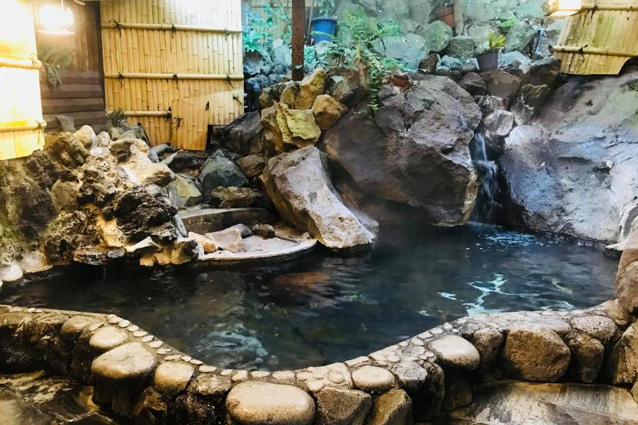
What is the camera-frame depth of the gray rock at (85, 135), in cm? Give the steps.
Edge pixels: (80, 127), (93, 147)
Real size across the line of sight ≈ 32.5 cm
Size in the image = √((93 - 80)² + (147 - 127)²) = 24 px
Focal length ≈ 450 px
Depth = focal length · real size / size in the image = 450 · 32.5 / 24 = 609.4 cm
